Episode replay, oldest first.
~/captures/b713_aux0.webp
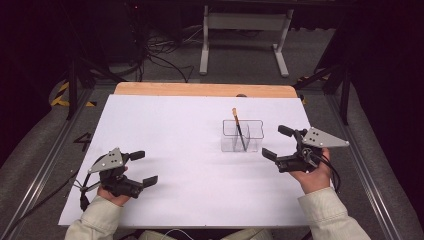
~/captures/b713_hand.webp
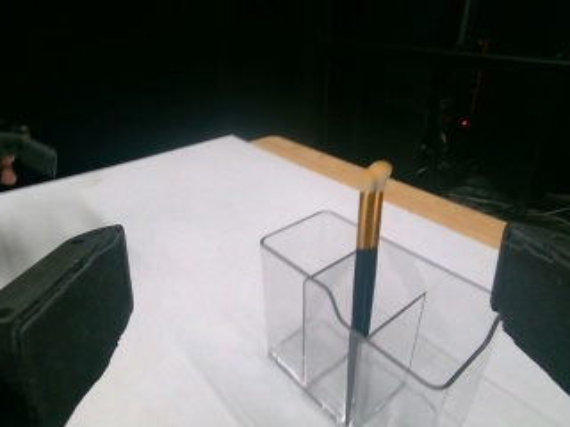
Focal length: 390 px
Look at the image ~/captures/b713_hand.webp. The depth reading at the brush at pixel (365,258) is twenty-three centimetres.
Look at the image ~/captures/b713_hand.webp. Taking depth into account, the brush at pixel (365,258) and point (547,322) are sixteen centimetres apart.
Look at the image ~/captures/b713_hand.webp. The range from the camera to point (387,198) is fifty-four centimetres.
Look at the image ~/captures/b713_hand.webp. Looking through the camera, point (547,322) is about eight centimetres away.
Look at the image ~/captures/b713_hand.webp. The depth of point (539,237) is eight centimetres.
